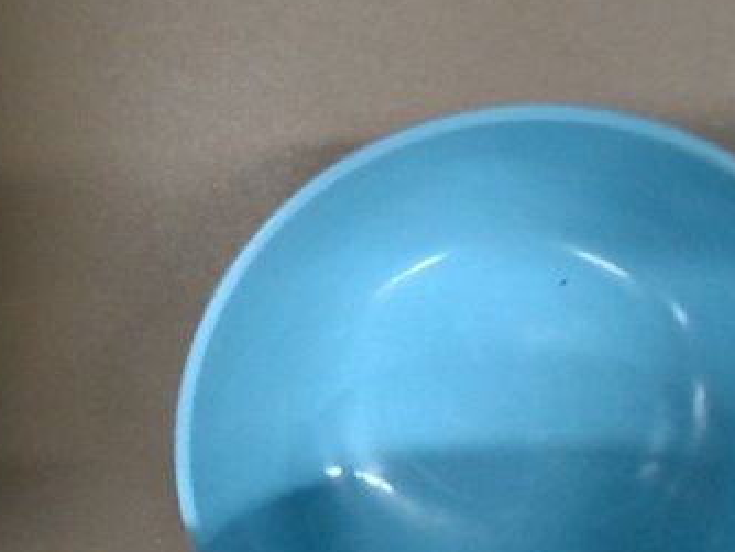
the point at (159, 113) further than 40 cm from cam
(yes/no) -> No
Checking: how far is the point at (452, 7) from my camera right now? Tell me briefly. -> 20.3 cm from the camera.
Now find how far the point at (733, 47) is from the point at (452, 7). Answer in a sentence. -> The distance is about 6.6 cm.
